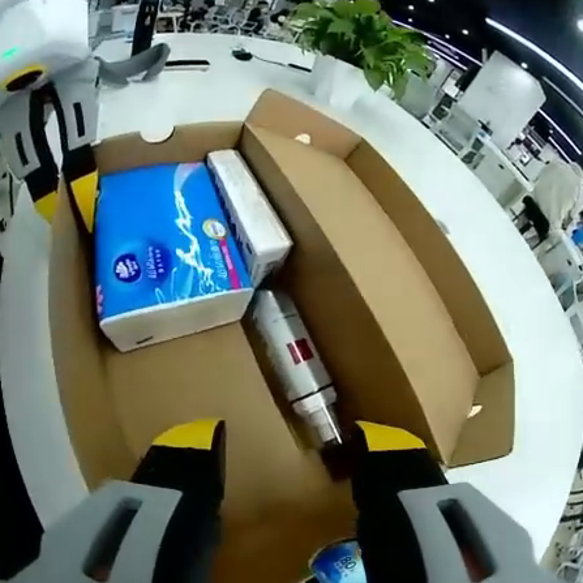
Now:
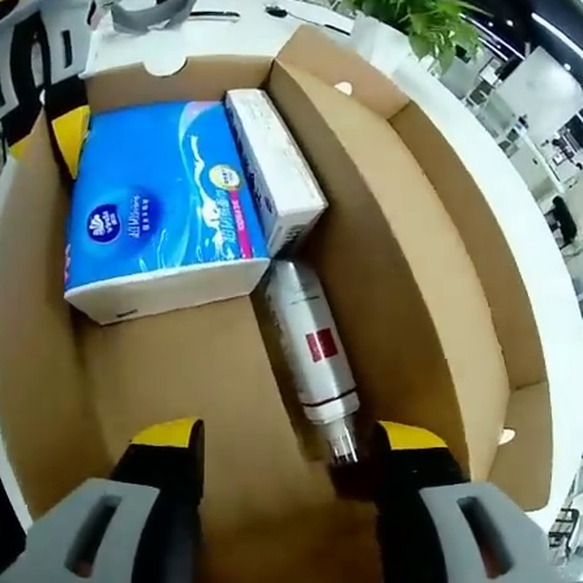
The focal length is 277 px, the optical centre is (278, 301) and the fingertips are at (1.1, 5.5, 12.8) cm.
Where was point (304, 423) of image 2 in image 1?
[294, 417]
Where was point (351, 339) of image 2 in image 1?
[324, 345]
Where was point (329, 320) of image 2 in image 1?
[304, 331]
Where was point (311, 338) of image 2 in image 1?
[291, 347]
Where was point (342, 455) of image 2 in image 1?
[329, 440]
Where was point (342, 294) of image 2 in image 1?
[312, 311]
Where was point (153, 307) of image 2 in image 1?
[165, 333]
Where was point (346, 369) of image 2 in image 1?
[322, 368]
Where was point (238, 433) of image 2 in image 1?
[240, 429]
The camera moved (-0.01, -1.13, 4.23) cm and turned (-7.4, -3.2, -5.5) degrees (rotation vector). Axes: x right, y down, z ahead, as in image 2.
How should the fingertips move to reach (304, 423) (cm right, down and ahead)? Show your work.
Match in image 1: (294, 417)
Lens distortion: small
With the camera's turn undone = (294, 417) rotated by (7.4, 3.2, 5.5) degrees = (299, 379)
Disparity in y = 379 − 423 = -44 px
Pixels from centre = 379 − 301 = 78 px
Depth = (focal length × move down − pixels from centre × move ahead) ÷ disparity = (277 × (-1.13) − 78 × 4.23) ÷ (-44) = (-313.01 − 329.94) ÷ (-44) = -642.95 ÷ (-44) = 14.6 cm
Right of the camera ≈ 1.5 cm
Down from the camera ≈ 6.9 cm
From the fingertips = (right, down, depth) − fingertips = (1.5, 6.9, 14.6) − (1.1, 5.5, 12.8) = (0.4, 1.4, 1.8) cm
Between the fingers? no
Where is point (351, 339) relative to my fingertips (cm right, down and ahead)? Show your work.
Match in image 1: (324, 345)
Lens distortion: small
With the camera's turn undone = (324, 345) rotated by (7.4, 3.2, 5.5) degrees = (337, 314)
Disparity in y = 314 − 339 = -25 px
Pixels from centre = 314 − 301 = 13 px
Depth = (focal length × move down − pixels from centre × move ahead) ÷ disparity = (277 × (-1.13) − 13 × 4.23) ÷ (-25) = (-313.01 − 54.99) ÷ (-25) = -368 ÷ (-25) = 14.7 cm
Right of the camera ≈ 4.0 cm
Down from the camera ≈ 2.1 cm
From the fingertips = (right, down, depth) − fingertips = (4.0, 2.1, 14.7) − (1.1, 5.5, 12.8) = (2.9, -3.4, 1.9) cm
Between the fingers? no
